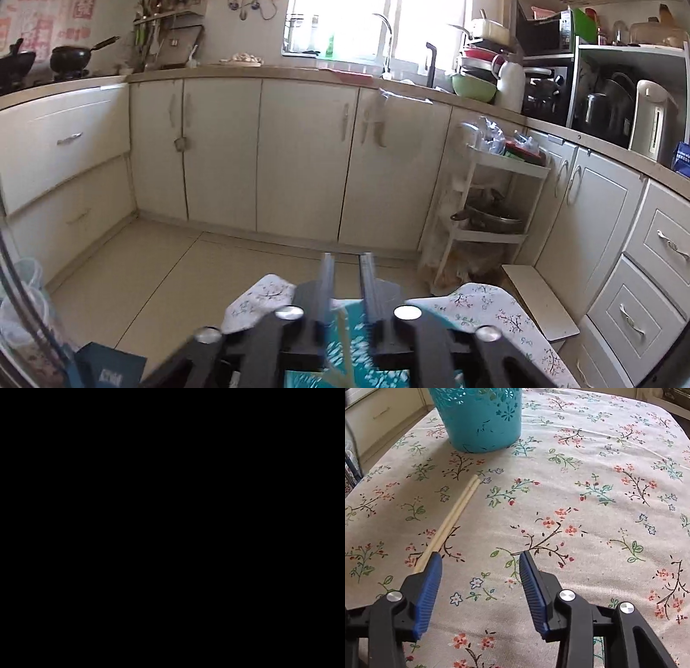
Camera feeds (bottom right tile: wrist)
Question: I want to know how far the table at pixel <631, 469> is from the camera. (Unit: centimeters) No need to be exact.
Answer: 20cm

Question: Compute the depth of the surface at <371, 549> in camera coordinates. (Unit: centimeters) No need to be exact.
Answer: 16cm

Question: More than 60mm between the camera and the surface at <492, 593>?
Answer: Yep

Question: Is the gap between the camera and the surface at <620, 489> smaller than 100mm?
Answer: Nope

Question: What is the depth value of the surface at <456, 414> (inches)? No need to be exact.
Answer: 8in

